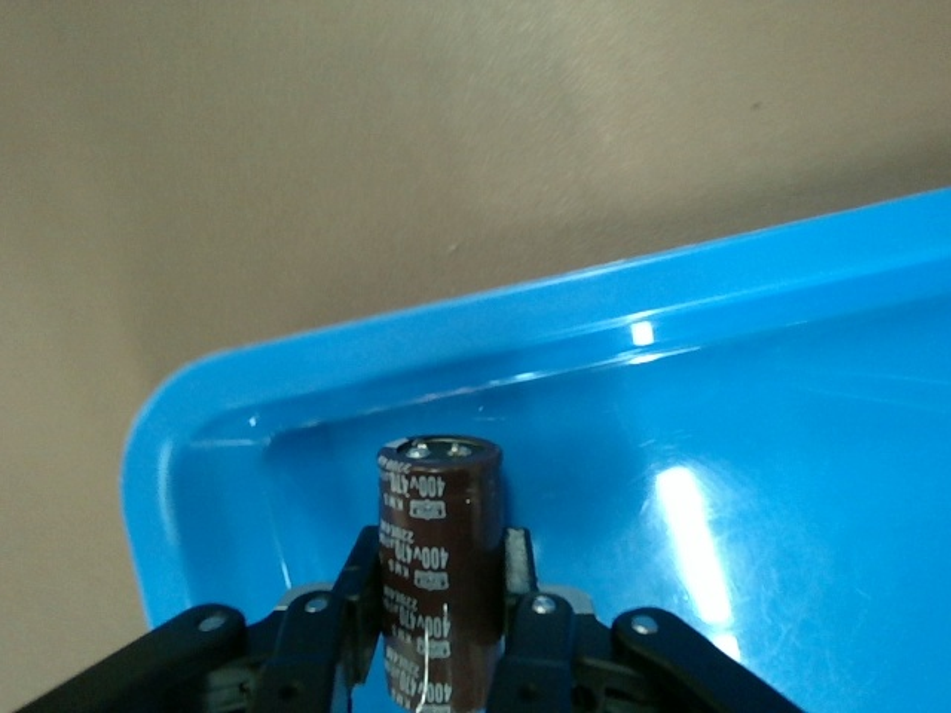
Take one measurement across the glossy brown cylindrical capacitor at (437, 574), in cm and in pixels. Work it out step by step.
Real span ≈ 2.8 cm
Endpoints: (381, 575), (502, 573)
Span in pixels = √((502 - 381)² + (575 - 573)²) = 121 px
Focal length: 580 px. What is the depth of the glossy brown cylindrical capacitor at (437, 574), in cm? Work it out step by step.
Depth = focal length · real span / span in pixels = 580 · 2.8 / 121 = 13.4 cm
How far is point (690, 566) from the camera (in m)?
0.160
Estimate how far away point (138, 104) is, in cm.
17.2
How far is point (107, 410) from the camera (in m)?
0.180
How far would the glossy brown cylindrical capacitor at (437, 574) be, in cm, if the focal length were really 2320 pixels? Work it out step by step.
Depth = focal length · real span / span in pixels = 2320 · 2.8 / 121 = 53.7 cm
